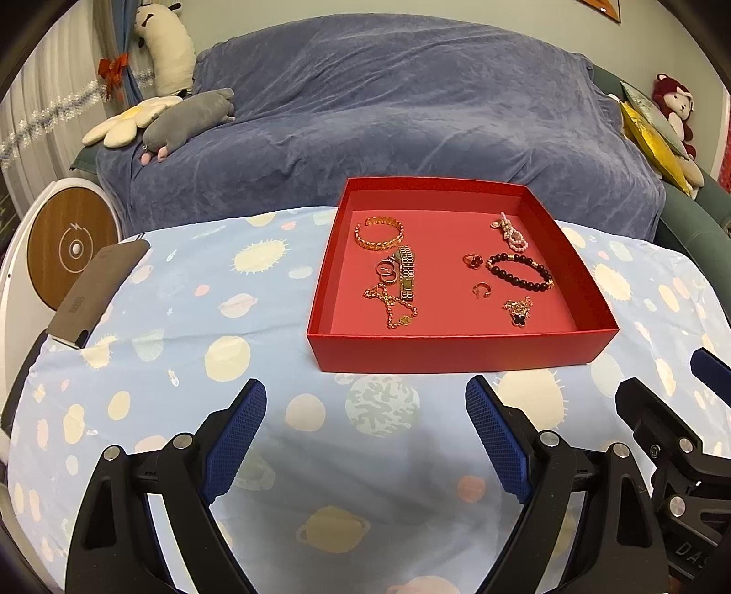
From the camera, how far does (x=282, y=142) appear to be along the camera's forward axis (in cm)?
68.9

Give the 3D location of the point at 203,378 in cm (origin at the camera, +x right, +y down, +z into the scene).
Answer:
(-14.1, 6.1, 20.9)

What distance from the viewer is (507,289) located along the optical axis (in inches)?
10.22

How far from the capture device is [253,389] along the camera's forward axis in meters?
0.099

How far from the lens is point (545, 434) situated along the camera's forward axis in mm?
69

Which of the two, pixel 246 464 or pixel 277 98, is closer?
pixel 246 464

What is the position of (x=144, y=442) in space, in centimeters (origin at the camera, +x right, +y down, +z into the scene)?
(-19.1, 11.6, 16.5)

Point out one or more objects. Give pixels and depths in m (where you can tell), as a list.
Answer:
- red tray [457,354]: 0.184 m
- gold bangle [379,233]

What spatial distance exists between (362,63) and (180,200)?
2.775ft

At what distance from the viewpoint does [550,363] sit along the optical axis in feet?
0.635

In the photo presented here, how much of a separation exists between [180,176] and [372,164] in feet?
2.071

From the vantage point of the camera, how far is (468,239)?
1.028 ft

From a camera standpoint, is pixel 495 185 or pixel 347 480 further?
pixel 495 185

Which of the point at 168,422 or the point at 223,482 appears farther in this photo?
the point at 168,422

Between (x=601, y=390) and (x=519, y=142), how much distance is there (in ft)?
2.524

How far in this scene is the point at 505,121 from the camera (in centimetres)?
73.7

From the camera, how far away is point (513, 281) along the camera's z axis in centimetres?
26.0

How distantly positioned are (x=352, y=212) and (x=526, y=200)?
0.235 meters
